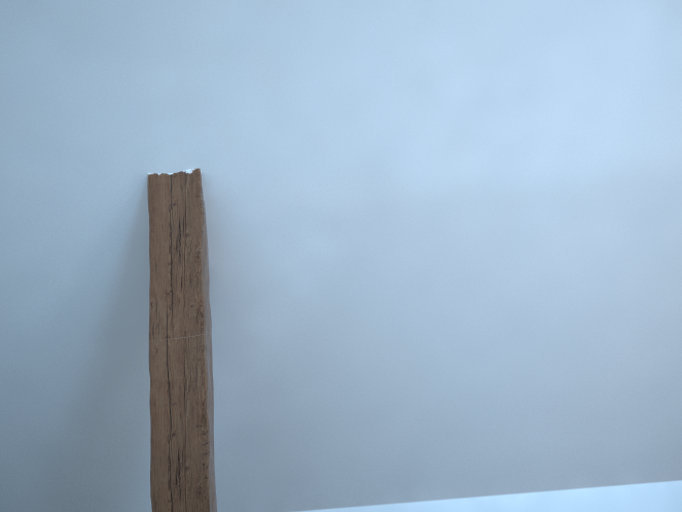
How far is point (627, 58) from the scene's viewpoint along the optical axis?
8.48 ft

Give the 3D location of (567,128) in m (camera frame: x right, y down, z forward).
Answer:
(0.67, -0.38, 2.66)

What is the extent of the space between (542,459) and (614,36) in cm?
143

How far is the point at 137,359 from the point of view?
2.89m

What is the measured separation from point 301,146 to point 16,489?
1.47m

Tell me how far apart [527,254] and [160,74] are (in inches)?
47.7

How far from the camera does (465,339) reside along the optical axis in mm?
2910

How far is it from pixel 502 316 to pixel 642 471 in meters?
0.81

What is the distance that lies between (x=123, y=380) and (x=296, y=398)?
0.54 metres

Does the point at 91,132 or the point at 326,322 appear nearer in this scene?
the point at 91,132

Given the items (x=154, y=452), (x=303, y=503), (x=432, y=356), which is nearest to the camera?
(x=154, y=452)

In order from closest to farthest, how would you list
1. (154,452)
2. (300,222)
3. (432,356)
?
(154,452) < (300,222) < (432,356)

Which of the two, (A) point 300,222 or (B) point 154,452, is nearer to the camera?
(B) point 154,452

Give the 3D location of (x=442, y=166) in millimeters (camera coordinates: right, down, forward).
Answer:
(303, -266, 2691)

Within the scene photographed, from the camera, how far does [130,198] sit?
2.70 metres

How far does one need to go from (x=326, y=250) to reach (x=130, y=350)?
685 millimetres

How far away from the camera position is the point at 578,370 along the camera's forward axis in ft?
9.74

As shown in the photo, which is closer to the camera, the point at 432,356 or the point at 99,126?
the point at 99,126

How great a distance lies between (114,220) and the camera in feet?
8.93

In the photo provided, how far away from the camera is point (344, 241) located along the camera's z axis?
109 inches

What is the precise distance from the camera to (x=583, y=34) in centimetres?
256

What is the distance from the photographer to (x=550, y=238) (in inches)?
110

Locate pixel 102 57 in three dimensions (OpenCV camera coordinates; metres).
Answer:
(-0.65, -0.54, 2.54)
